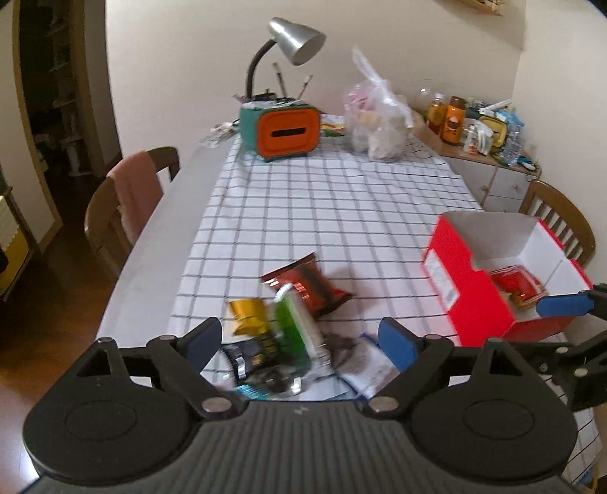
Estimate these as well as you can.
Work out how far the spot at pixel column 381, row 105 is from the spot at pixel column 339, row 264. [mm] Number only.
462
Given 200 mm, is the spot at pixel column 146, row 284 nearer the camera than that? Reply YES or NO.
NO
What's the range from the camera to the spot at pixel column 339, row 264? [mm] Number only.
459
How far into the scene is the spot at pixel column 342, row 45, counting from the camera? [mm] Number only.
875
